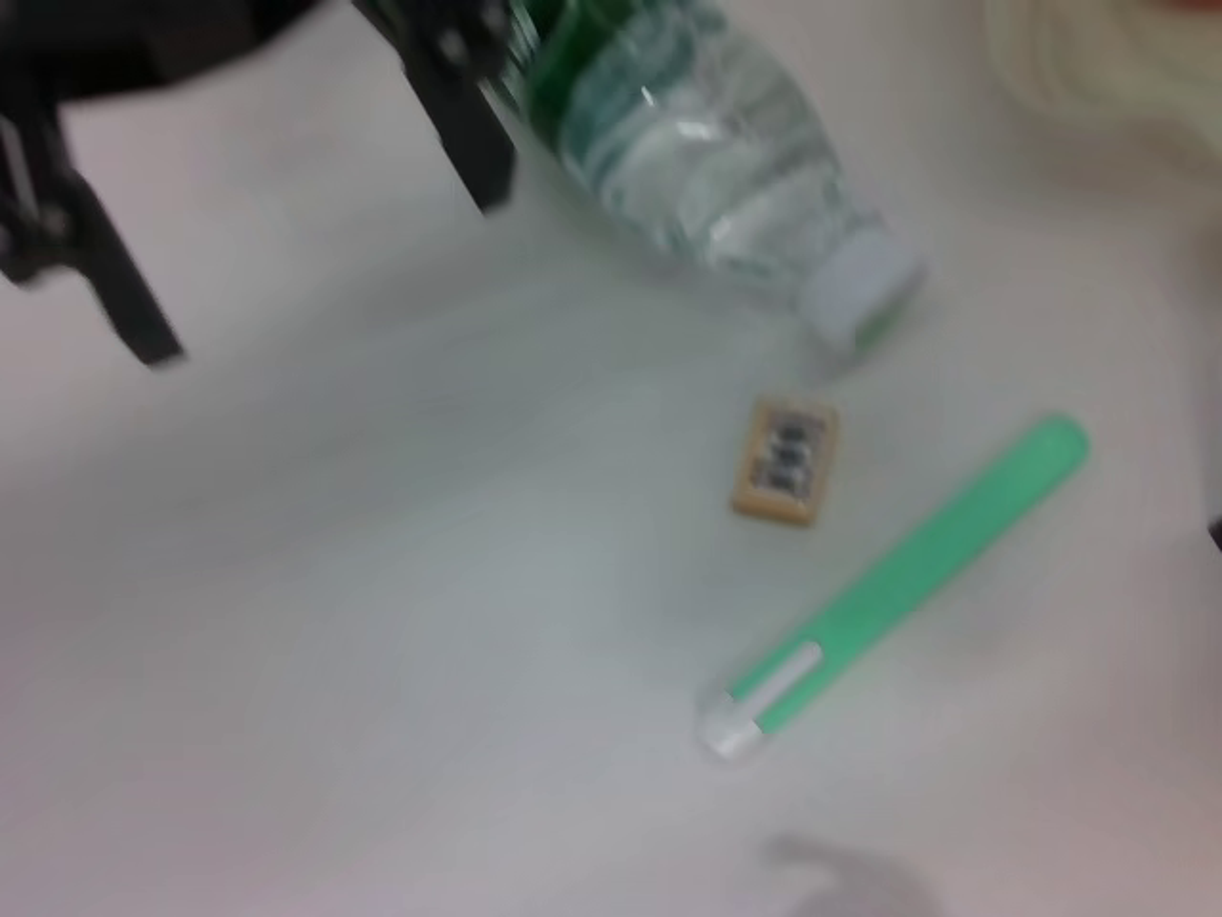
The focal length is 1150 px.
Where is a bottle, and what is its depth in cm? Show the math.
Position in the image: (707, 144)
Edge pixels: (629, 230), (791, 77)
Apparent span = √((791 − 629)² + (230 − 77)²) = 223 px
True span ≈ 5.7 cm
Depth = focal length × true span ÷ apparent span = 1150 × 5.7 ÷ 223 = 29.4 cm
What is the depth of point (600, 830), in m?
0.293
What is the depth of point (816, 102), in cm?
34.9
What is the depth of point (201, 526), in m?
0.331
